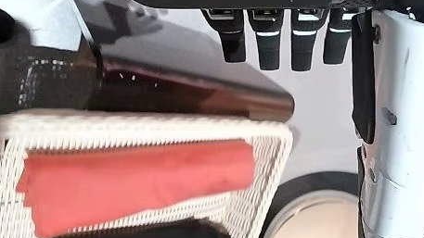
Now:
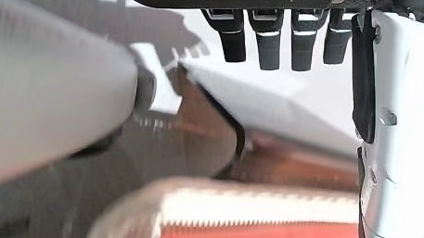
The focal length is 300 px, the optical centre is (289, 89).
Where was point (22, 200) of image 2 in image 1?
out of view
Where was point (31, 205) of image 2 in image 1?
out of view
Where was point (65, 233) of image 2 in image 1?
out of view
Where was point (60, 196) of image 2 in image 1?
out of view
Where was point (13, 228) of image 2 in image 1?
out of view
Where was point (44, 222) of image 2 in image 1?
out of view
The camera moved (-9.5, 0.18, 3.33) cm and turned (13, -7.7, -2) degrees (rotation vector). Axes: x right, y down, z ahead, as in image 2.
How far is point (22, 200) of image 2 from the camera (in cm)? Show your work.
In image 1: out of view, so can't triangulate
Estimated depth ≈ 42.4 cm
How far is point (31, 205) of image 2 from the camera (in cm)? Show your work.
In image 1: out of view, so can't triangulate
Estimated depth ≈ 43.0 cm
